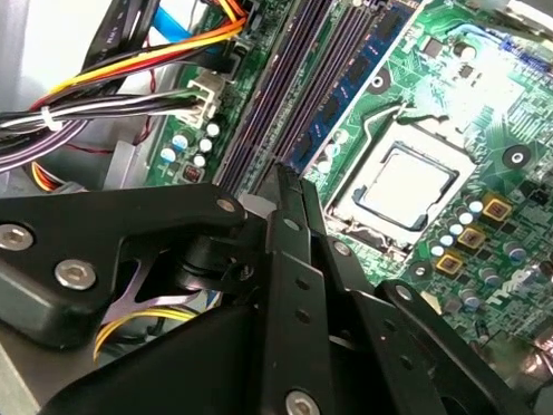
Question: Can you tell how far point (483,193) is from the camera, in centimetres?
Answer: about 21.9 centimetres

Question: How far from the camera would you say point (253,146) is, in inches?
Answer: about 8.4 inches

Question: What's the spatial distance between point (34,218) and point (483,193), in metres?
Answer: about 0.202 metres

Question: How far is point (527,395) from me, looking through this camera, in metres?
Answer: about 0.210 metres

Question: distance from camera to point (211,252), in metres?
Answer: about 0.108 metres

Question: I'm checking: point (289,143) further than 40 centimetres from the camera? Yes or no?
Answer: no

